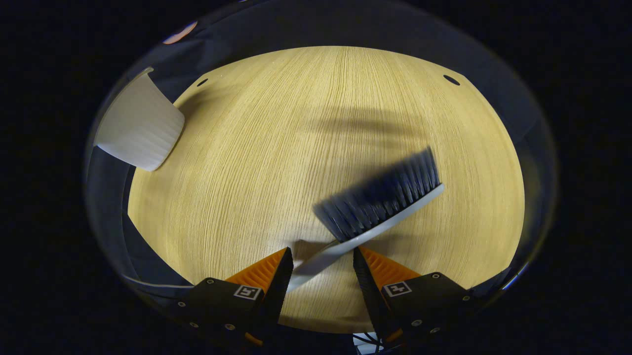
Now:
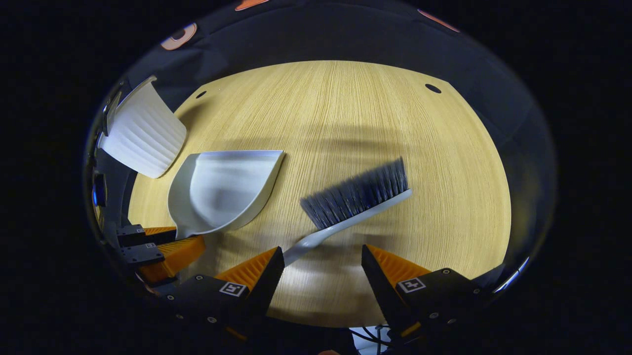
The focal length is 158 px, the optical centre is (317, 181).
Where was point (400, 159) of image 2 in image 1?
[428, 149]
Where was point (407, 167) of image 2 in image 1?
[437, 161]
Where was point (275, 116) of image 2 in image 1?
[283, 98]
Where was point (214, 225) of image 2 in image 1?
moved
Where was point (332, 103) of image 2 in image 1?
[347, 85]
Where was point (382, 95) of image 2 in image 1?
[402, 81]
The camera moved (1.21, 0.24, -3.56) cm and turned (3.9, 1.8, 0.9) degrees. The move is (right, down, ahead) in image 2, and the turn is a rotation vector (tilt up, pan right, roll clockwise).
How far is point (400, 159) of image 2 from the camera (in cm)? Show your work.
Match in image 1: (428, 149)
Lens distortion: too large to triangulate
Estimated depth ~ 18.9 cm
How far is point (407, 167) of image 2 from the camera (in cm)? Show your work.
Match in image 1: (437, 161)
Lens distortion: too large to triangulate
Estimated depth ~ 18.3 cm
